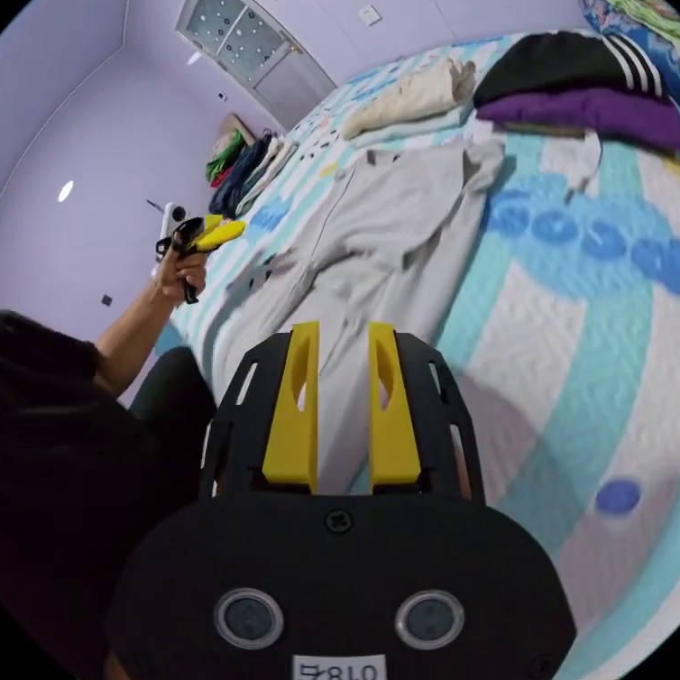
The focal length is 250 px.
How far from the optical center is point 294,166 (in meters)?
0.799

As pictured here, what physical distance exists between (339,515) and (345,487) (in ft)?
0.693

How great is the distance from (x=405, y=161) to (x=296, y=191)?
1.402 feet

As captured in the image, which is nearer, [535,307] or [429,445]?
[429,445]

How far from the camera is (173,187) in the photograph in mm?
2273

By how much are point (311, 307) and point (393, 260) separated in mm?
146

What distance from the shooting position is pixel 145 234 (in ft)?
7.523

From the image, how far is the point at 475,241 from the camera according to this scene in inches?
10.23

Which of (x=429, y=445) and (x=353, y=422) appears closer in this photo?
(x=429, y=445)

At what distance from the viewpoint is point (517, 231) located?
0.230 meters

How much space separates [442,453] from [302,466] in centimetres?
3.9

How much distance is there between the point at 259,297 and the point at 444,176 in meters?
0.392

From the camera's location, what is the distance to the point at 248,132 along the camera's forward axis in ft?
7.136

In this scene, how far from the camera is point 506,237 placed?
0.237m

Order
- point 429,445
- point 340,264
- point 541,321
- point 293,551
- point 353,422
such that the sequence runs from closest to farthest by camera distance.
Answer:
point 293,551 < point 429,445 < point 541,321 < point 353,422 < point 340,264

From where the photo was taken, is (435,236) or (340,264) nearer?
(435,236)

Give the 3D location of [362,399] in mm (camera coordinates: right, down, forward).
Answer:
(23, 62, 261)

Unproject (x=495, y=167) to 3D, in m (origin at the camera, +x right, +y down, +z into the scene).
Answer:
(0.206, -0.227, 0.249)

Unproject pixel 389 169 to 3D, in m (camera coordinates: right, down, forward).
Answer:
(0.086, -0.300, 0.380)

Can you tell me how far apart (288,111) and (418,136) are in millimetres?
2233

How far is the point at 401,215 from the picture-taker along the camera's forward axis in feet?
1.083

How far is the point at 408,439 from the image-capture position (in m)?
0.069

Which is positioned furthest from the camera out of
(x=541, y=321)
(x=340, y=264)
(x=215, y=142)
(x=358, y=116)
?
(x=215, y=142)
